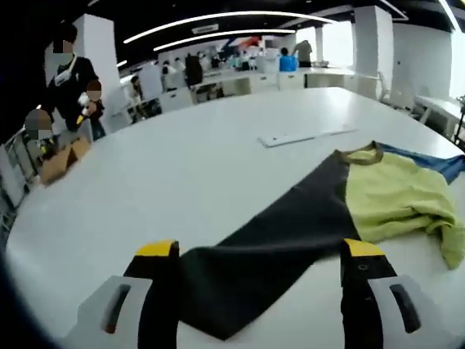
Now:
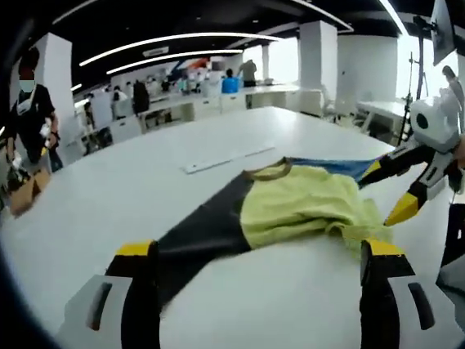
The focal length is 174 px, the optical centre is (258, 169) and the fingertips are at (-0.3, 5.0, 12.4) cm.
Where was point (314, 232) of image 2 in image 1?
[418, 231]
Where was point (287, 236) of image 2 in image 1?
[396, 233]
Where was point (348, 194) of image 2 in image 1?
[444, 190]
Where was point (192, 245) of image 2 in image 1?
[289, 239]
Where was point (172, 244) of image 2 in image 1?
[261, 237]
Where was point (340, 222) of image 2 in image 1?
[446, 221]
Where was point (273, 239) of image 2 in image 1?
[383, 236]
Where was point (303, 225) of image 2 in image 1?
[412, 222]
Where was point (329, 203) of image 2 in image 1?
[433, 198]
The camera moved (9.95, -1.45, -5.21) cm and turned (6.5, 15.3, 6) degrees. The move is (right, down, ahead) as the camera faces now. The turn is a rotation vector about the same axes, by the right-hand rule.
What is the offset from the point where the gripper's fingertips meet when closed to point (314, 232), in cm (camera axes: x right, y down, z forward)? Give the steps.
Match in image 1: (418, 231)
Lens distortion: too large to triangulate
Depth ≈ 26.1 cm
Right of the camera ≈ 9.3 cm
Down from the camera ≈ 10.3 cm
From the fingertips = (right, down, depth) − fingertips = (9.3, 10.3, 26.1) − (-0.3, 5.0, 12.4) = (9.6, 5.3, 13.7) cm
Between the fingers? no
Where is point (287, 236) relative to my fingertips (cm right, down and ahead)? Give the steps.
Match in image 1: (396, 233)
Lens distortion: too large to triangulate
Depth ≈ 24.8 cm
Right of the camera ≈ 4.4 cm
Down from the camera ≈ 10.2 cm
From the fingertips = (right, down, depth) − fingertips = (4.4, 10.2, 24.8) − (-0.3, 5.0, 12.4) = (4.7, 5.2, 12.4) cm
Between the fingers? no
